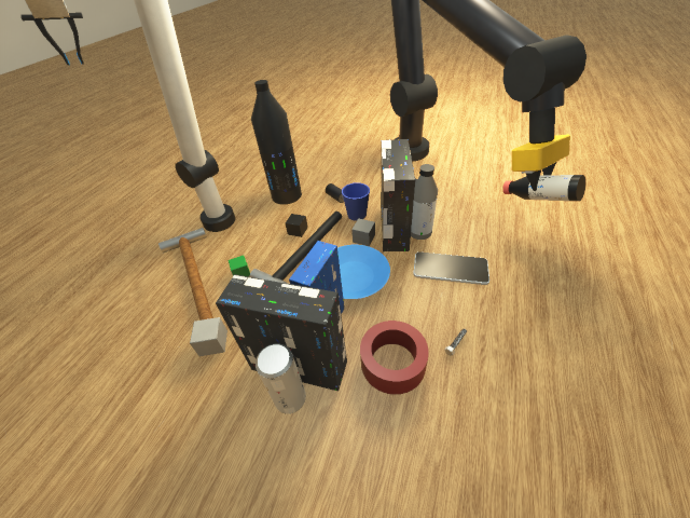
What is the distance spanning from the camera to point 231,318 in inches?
19.77

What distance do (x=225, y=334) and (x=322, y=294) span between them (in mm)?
295

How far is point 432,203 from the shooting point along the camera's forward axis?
762 mm

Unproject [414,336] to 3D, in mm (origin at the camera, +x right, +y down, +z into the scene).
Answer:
(120, 133, 592)

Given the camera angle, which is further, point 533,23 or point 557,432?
point 533,23

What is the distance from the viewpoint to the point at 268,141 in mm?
843

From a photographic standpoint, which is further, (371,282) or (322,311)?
(371,282)

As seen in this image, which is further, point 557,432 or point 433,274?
point 433,274

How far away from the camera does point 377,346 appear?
627 mm

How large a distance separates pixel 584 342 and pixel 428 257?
328 mm

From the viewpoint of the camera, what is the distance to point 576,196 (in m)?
0.668

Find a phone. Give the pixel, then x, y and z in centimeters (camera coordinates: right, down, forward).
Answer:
(452, 268), at (23.4, 2.0, 75.0)

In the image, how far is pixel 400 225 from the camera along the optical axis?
0.752m

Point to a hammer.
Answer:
(191,268)

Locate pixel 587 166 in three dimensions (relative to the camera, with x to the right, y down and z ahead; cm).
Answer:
(70.6, -26.9, 100.3)

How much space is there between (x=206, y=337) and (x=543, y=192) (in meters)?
0.720

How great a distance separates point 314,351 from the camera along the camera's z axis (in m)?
0.503

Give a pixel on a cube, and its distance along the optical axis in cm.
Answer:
(208,337), 62.0 cm

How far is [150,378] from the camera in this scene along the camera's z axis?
624mm

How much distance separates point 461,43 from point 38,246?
217.8cm
